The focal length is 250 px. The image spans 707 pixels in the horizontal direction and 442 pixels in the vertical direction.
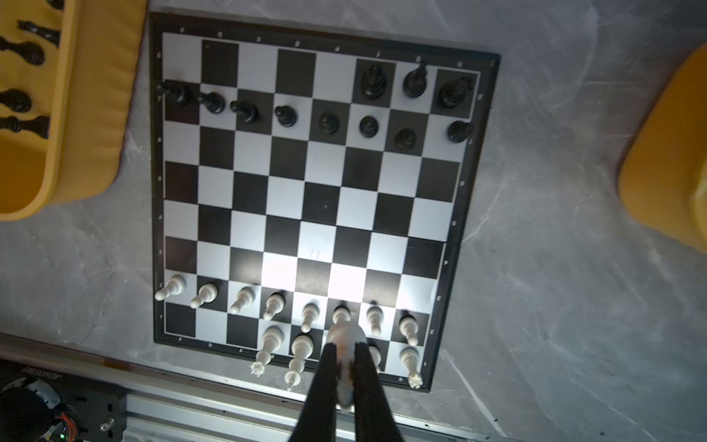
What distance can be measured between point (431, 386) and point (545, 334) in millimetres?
120

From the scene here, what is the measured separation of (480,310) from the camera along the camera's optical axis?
240 mm

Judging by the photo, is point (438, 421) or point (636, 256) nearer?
point (636, 256)

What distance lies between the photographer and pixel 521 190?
22.0cm

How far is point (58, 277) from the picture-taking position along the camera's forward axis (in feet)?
0.88

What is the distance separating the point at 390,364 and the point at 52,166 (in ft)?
1.01

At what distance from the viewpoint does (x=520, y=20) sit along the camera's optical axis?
0.20m

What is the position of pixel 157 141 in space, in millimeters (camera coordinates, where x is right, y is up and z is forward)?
(-165, 60, 218)

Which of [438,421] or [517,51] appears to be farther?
[438,421]

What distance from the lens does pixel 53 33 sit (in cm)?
20.5

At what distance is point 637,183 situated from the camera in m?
0.19

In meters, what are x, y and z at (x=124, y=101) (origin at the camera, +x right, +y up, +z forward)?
(-0.194, 0.092, 0.217)

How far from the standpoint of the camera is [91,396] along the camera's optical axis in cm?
28.3

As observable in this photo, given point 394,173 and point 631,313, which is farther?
point 631,313

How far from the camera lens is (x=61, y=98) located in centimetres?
16.7

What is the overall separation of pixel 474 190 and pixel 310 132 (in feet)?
0.50

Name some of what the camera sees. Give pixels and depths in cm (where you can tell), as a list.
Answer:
- yellow tray [665, 161]
- bare back-row square [212, 325]: 24.4 cm

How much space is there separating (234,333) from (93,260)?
6.66 inches
